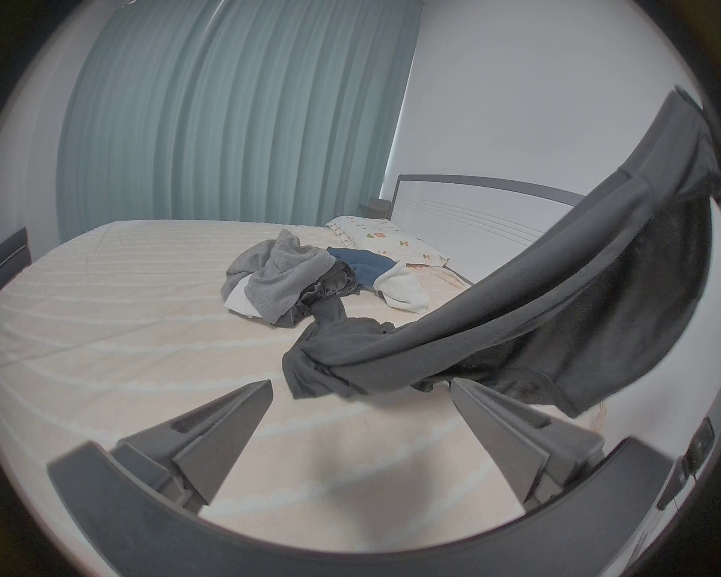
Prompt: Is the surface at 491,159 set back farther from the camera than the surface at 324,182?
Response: no

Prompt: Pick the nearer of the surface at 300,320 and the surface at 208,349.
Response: surface at 208,349

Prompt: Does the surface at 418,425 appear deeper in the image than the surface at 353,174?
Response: no

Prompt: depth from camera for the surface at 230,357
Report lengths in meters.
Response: 0.254

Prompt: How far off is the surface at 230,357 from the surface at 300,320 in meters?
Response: 0.150

